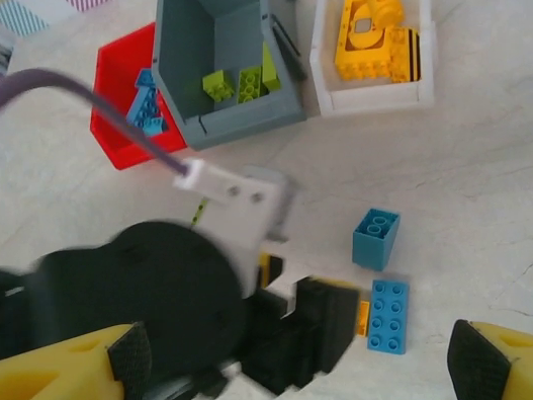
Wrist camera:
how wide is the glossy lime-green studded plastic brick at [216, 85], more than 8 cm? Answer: no
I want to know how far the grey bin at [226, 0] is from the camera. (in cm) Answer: 57.9 cm
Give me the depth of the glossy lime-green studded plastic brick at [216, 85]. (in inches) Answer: 20.6 in
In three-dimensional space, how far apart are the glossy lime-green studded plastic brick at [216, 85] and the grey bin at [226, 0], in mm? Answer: 151 mm
